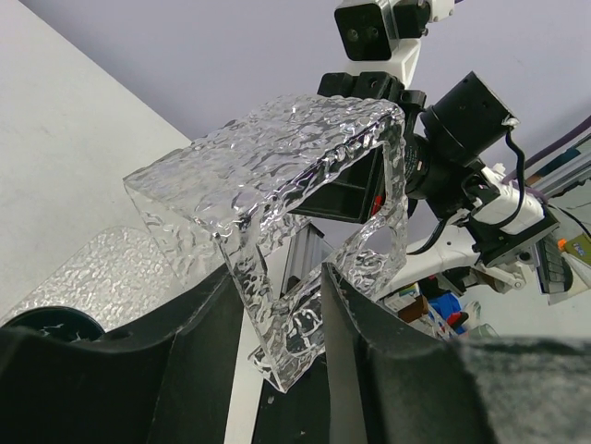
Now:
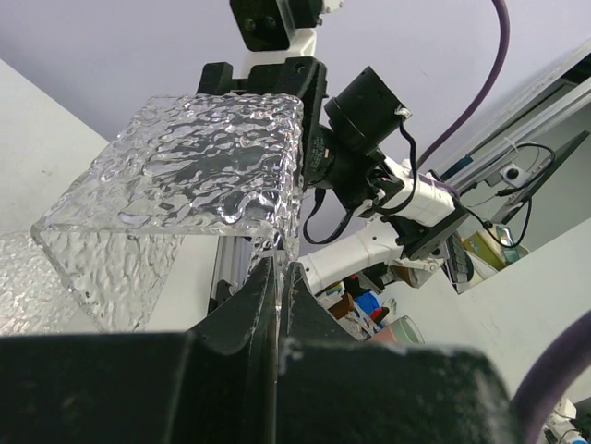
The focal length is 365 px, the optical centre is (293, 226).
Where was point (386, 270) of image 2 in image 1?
[468, 272]
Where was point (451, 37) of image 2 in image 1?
[553, 17]
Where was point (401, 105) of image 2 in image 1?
moved
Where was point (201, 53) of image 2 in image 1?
[278, 55]
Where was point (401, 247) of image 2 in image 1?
[477, 254]
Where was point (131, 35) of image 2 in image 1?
[214, 43]
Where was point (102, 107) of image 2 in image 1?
[188, 111]
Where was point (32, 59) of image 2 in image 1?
[132, 71]
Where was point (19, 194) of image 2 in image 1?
[118, 193]
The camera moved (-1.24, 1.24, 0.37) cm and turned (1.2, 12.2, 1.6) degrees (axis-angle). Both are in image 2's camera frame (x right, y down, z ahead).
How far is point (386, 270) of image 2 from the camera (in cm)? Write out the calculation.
Same point in image 1: (468, 272)
Lens distortion: small
With the camera's turn undone = (468, 272) rotated by (-1.2, -12.2, -1.6) degrees = (382, 273)
Disparity in x = 382 − 386 = -4 px, too small to triangulate
Depth ≈ 163.8 cm
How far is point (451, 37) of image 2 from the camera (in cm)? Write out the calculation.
Same point in image 1: (553, 17)
Lens distortion: small
With the camera's turn undone = (553, 17) rotated by (-1.2, -12.2, -1.6) degrees = (443, 44)
Disparity in x = 443 − 451 = -8 px, too small to triangulate
Depth ≈ 70.3 cm
